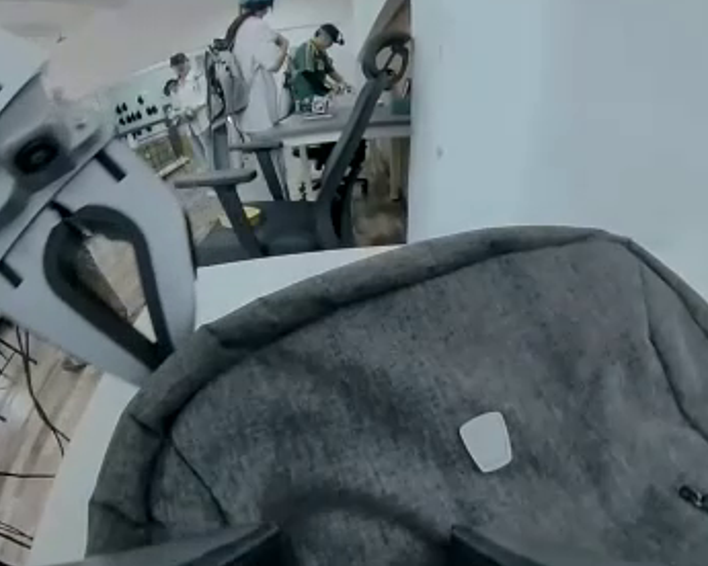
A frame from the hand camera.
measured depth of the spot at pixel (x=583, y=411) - 10 cm
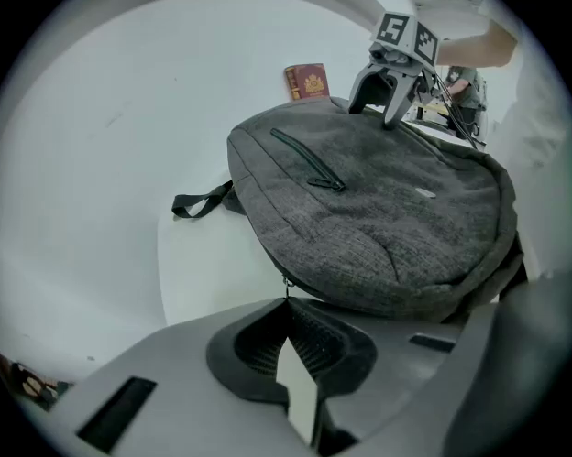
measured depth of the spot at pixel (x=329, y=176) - 15 cm
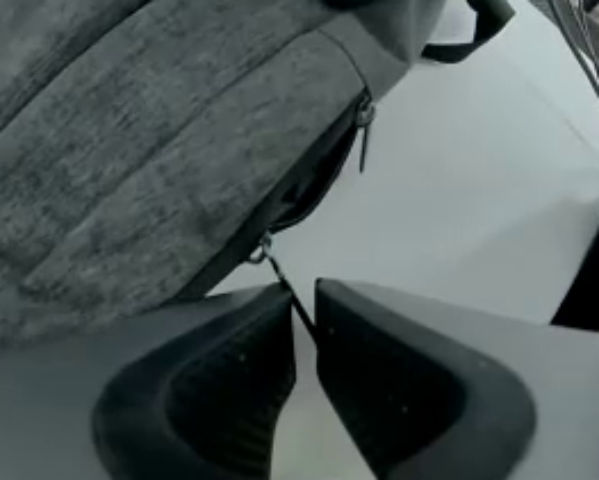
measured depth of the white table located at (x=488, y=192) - 18 cm
